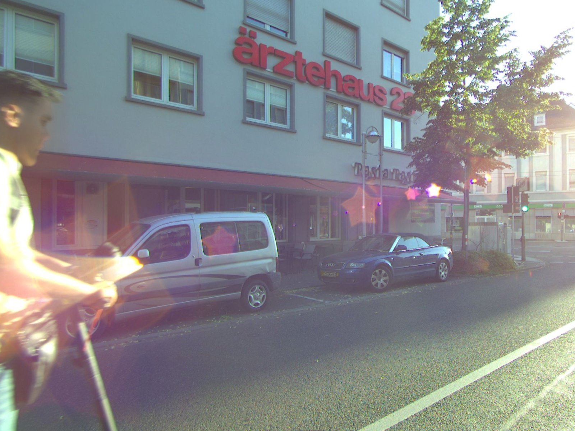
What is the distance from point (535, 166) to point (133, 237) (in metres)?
42.6

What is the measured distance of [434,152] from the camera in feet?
41.7

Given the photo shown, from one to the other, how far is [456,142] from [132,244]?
11.5m

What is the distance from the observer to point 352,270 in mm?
7962

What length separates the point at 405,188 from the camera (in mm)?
15322

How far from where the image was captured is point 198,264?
5.76 m

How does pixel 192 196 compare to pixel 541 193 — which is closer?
pixel 192 196

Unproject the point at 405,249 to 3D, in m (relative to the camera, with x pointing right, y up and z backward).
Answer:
(3.03, -0.84, -8.92)

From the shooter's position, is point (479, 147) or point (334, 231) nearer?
point (479, 147)

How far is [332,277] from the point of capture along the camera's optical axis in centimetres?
833

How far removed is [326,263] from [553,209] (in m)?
37.9

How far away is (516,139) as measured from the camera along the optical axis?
34.1ft

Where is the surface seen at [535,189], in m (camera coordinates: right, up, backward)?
(26.45, 2.64, -36.14)

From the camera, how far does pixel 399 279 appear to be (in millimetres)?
9600

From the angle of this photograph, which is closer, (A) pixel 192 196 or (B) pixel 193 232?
(B) pixel 193 232

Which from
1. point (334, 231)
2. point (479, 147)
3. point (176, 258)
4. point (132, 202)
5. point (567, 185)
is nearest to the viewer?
point (176, 258)

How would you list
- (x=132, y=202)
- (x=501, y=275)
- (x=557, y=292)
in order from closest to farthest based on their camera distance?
(x=557, y=292) < (x=132, y=202) < (x=501, y=275)

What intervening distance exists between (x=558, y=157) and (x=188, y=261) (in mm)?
42342

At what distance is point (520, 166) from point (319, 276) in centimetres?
3814

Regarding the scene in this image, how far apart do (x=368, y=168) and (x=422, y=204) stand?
423cm

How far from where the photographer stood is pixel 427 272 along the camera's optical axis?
9378 millimetres

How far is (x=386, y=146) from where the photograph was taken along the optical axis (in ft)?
50.6

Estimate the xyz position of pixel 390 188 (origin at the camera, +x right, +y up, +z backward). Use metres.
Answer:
(4.22, 1.06, -14.26)
